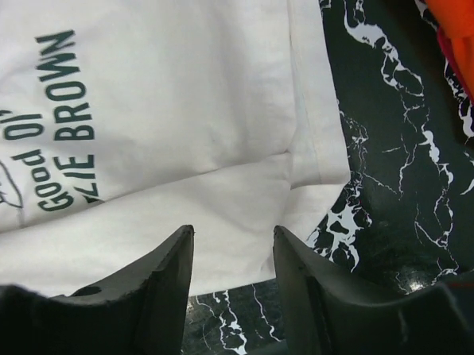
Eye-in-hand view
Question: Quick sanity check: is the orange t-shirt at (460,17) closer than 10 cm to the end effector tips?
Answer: No.

